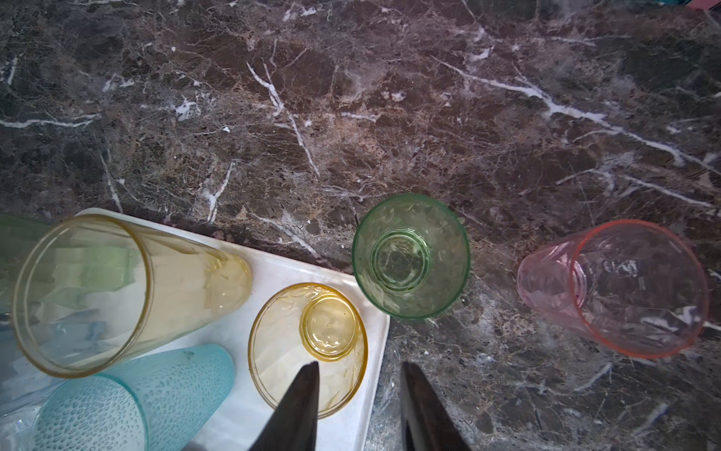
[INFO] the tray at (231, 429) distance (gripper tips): 24.7 cm
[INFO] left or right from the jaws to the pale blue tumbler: Left
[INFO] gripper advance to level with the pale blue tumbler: 3.3 cm
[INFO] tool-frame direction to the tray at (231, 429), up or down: Down
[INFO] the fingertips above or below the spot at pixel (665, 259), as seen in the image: Below
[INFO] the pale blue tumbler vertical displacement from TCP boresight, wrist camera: Down 7.0 cm
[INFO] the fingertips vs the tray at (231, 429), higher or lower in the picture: Higher
